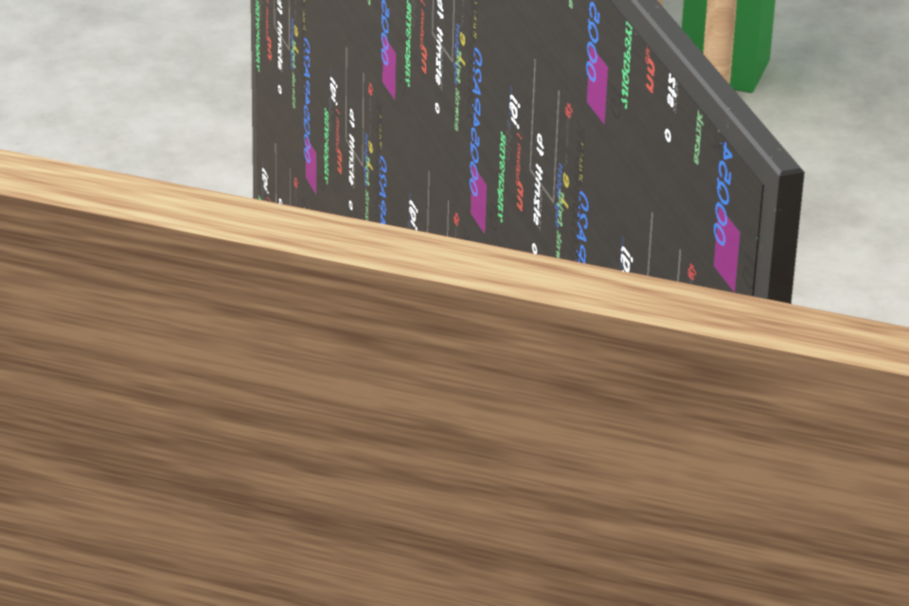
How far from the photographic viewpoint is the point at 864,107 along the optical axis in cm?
350.2

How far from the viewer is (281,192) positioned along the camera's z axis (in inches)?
56.45

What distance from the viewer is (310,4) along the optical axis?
1332 mm

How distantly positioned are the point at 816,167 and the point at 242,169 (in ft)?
2.060

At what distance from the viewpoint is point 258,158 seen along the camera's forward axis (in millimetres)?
1466

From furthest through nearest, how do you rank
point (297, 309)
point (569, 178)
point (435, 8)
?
point (435, 8) > point (569, 178) > point (297, 309)

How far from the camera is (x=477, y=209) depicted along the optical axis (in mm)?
1156

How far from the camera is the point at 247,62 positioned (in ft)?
11.657

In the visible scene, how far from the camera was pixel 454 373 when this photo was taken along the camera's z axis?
2.448 feet

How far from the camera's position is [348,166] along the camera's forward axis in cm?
131.6

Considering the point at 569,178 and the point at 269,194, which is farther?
the point at 269,194

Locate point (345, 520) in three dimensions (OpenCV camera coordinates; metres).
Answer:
(-0.028, 0.055, 0.781)

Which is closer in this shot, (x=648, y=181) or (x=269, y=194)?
(x=648, y=181)

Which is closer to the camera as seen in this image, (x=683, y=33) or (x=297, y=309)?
(x=297, y=309)

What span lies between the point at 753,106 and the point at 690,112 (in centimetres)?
257.8

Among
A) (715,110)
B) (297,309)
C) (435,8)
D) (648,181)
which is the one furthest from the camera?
(435,8)

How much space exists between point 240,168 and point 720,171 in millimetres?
2454

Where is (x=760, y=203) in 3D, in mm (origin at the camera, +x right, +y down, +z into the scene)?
(89, -29, 899)

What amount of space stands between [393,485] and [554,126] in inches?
12.24

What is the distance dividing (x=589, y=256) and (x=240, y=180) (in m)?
2.308

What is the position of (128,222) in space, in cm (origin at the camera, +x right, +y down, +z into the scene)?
(-8.0, -2.0, 75.4)

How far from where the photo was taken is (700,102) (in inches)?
36.67

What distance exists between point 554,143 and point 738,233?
15.5cm
